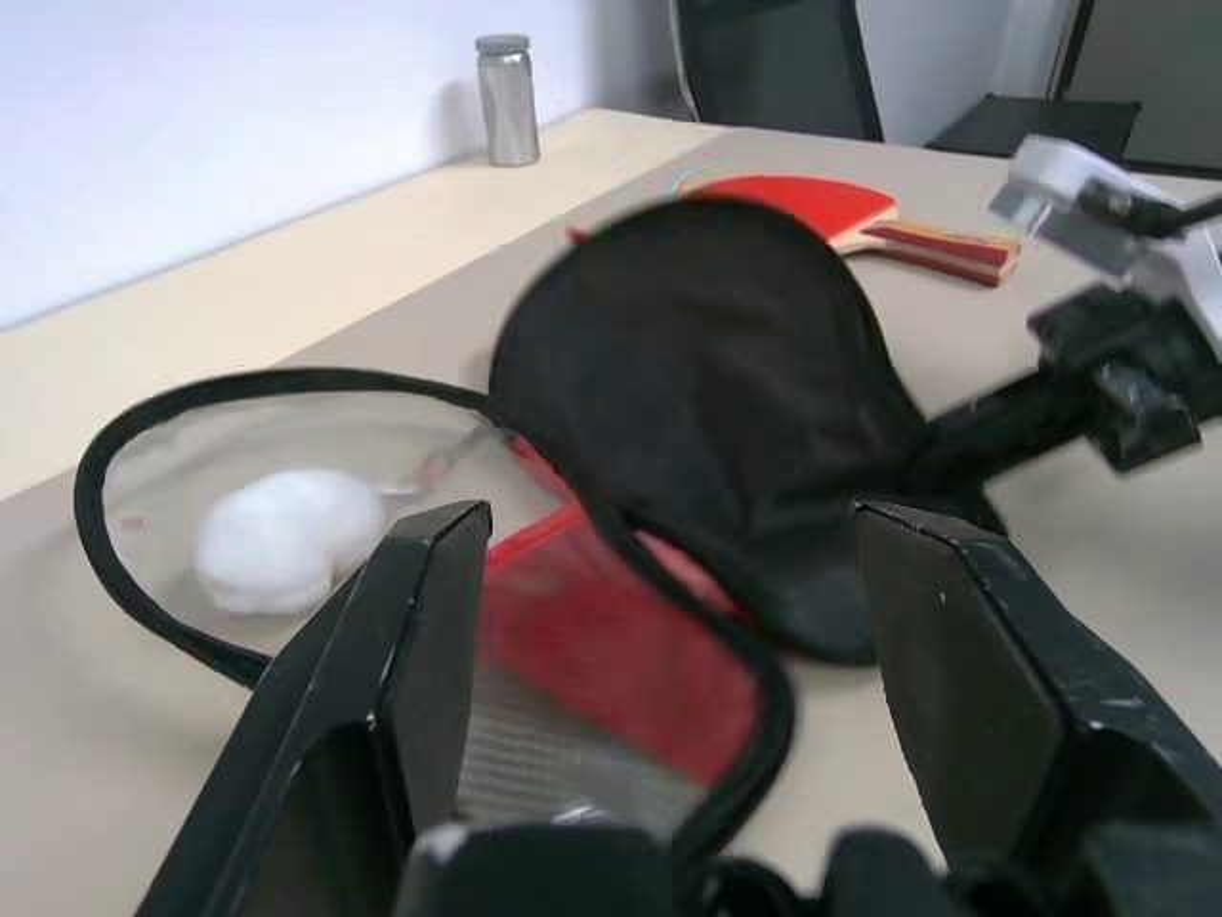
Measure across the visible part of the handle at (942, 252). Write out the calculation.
True span ~ 8.9 cm
Edge pixels: (881, 241), (1014, 265)
Span in pixels = sqrt((1014 - 881)**2 + (265 - 241)**2) = 135 px
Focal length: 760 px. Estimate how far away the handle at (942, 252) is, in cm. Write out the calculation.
Distance = focal length * true span / span in pixels = 760 * 8.9 / 135 = 50.1 cm
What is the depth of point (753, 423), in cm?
33.7
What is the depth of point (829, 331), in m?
0.35
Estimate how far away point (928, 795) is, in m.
0.08
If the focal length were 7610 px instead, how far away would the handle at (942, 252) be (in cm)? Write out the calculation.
Distance = focal length * true span / span in pixels = 7610 * 8.9 / 135 = 501.7 cm
